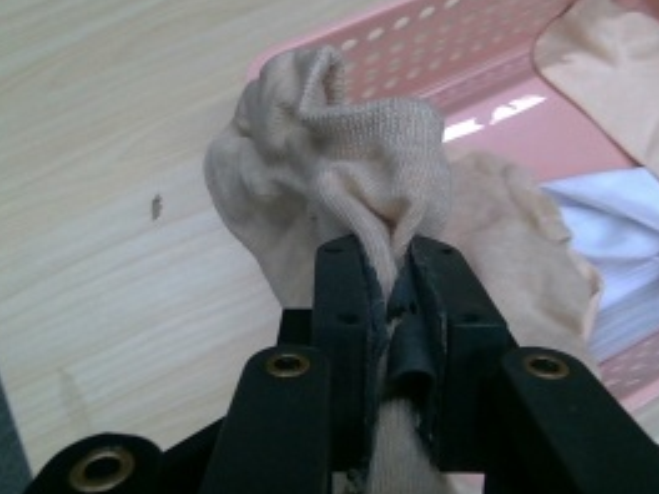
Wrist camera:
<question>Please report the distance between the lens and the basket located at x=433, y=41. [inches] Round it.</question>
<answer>12 inches</answer>
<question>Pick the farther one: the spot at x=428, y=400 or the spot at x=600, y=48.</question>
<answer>The spot at x=600, y=48</answer>
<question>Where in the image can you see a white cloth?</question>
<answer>x=655, y=248</answer>
